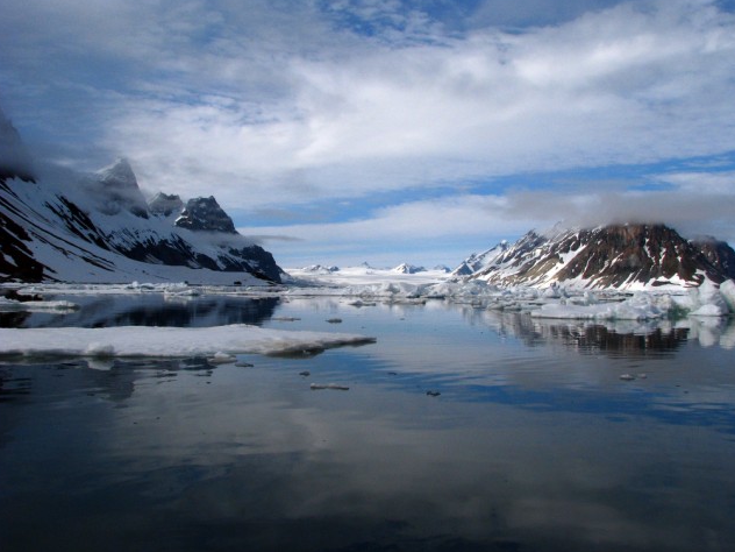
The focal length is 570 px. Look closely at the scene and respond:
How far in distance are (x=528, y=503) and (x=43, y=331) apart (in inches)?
949

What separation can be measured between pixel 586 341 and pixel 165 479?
83.8 feet

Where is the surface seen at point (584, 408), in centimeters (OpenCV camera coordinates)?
(541, 330, 1407)

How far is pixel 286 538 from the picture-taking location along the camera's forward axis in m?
7.13

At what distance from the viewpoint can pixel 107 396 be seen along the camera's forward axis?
14.2 m

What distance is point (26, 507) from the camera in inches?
311

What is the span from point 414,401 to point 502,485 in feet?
19.1

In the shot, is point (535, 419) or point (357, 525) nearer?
point (357, 525)

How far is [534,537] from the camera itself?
7.26 meters

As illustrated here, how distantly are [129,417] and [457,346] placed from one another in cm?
1724

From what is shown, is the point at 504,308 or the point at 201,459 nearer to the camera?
the point at 201,459

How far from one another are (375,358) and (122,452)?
1280cm

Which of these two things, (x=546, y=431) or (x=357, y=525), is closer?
(x=357, y=525)

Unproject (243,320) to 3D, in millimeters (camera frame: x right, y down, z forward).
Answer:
(-9229, 3356, 42174)

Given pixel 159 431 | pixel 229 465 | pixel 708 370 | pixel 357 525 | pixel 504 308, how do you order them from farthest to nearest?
pixel 504 308, pixel 708 370, pixel 159 431, pixel 229 465, pixel 357 525

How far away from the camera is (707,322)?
4833cm

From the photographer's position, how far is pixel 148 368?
18.2 m

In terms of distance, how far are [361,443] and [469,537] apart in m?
4.09

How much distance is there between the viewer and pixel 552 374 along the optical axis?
62.4ft

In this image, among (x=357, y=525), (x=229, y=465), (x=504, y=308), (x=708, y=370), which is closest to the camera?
(x=357, y=525)

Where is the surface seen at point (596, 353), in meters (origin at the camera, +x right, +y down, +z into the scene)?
(10.03, 3.41, 24.79)

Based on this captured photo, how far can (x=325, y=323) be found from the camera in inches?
1564

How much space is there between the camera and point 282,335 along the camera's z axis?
82.0 ft
